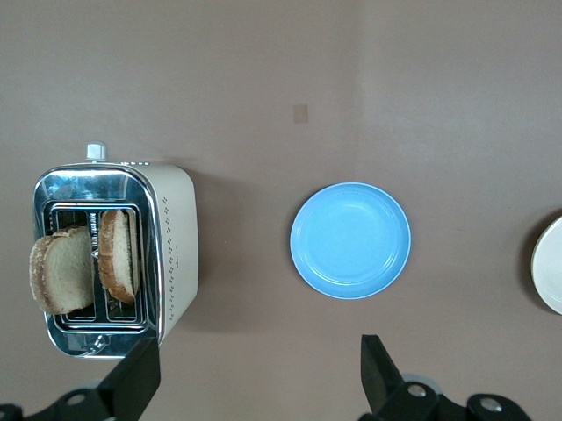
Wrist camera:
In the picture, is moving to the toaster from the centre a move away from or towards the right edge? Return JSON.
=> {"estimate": "away from"}
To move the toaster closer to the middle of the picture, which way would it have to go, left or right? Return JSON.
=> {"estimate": "right"}
